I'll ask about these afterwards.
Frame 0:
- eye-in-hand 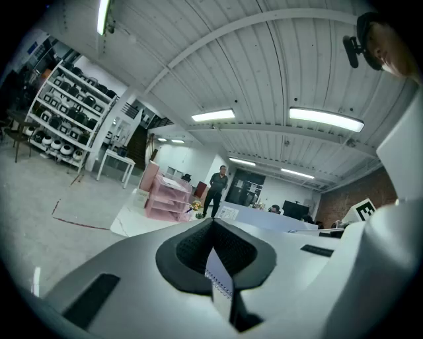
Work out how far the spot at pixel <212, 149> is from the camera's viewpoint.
452 cm

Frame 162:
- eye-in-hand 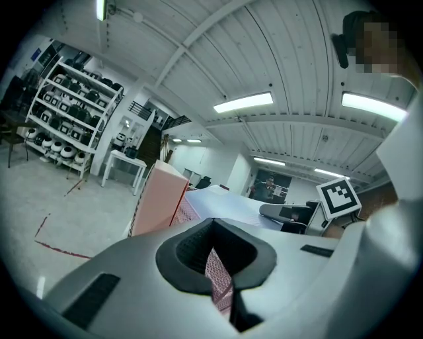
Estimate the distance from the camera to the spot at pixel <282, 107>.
158 cm

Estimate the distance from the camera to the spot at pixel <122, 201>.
155 cm

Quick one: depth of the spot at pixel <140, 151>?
450 cm

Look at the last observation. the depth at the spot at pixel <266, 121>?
195 cm

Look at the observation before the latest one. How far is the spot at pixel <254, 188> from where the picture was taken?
505 cm

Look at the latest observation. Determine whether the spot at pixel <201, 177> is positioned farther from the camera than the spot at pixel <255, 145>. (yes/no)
yes

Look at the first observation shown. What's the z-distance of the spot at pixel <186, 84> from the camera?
188 cm

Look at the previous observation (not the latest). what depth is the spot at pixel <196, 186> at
428 cm

